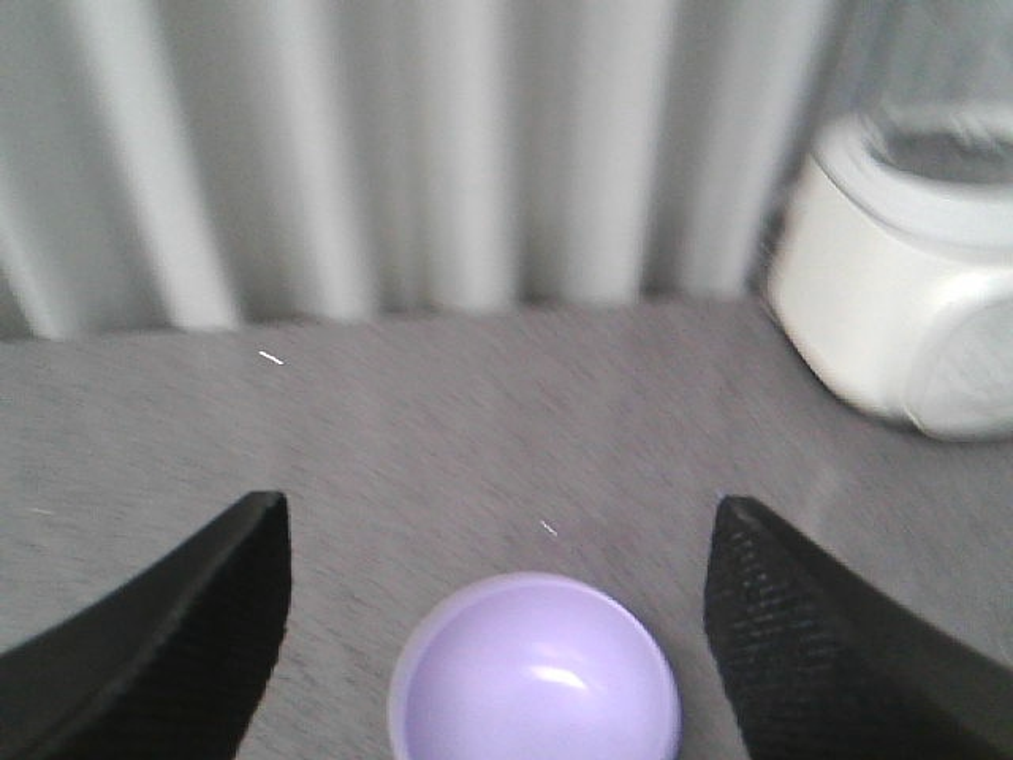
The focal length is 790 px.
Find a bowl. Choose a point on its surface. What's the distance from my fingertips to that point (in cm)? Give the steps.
Where the fingertips would meet: at (506, 551), depth ≈ 12.0 cm
Bowl: at (529, 665), depth ≈ 44.0 cm
Forward = object depth - fingertip depth = 44.0 - 12.0 = 32.0 cm
Right of the fingertips ≈ 1.3 cm
Down from the fingertips ≈ 14.3 cm
Straight-line distance = sqrt(forward^2 + right^2 + down^2) = sqrt(32.0^2 + 1.3^2 + 14.3^2) = 35.1 cm
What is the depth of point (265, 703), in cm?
45.6
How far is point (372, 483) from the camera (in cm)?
58.3
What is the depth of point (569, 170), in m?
0.68
